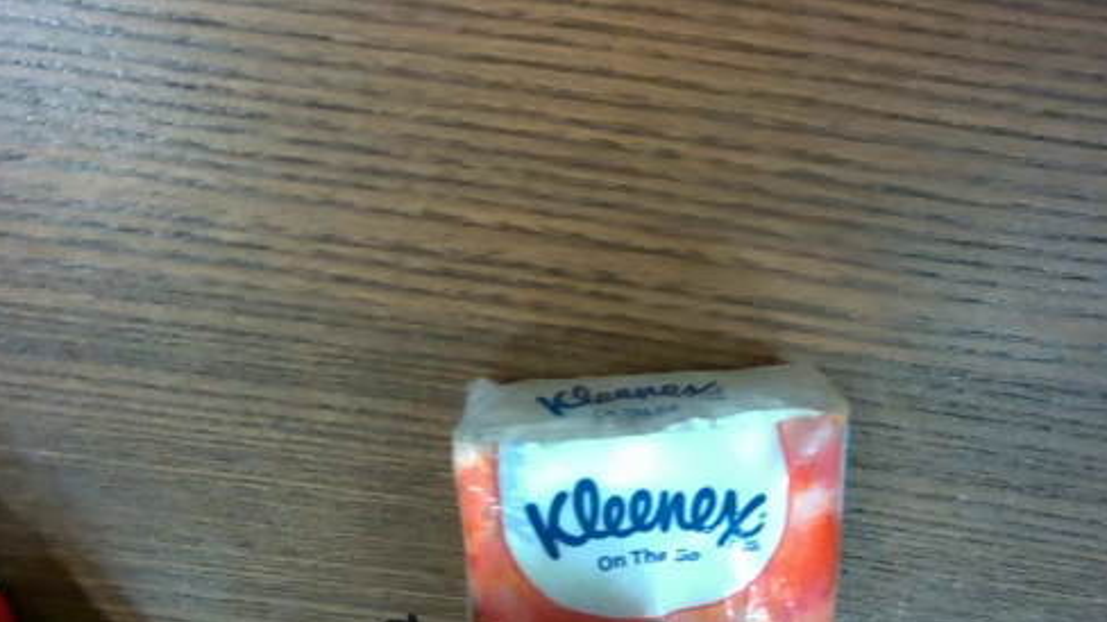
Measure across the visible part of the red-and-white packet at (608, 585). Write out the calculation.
Real span ~ 4.9 cm
Edges: (470, 593), (835, 573)
Span in the image = sqrt((835 - 470)**2 + (593 - 573)**2) = 366 px
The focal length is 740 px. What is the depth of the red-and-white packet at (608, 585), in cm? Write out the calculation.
Depth = focal length * real span / span in the image = 740 * 4.9 / 366 = 9.9 cm
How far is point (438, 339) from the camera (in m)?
0.116
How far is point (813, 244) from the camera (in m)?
0.112
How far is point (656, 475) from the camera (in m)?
0.091
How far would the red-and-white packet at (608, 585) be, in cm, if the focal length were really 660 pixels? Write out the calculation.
Depth = focal length * real span / span in the image = 660 * 4.9 / 366 = 8.8 cm
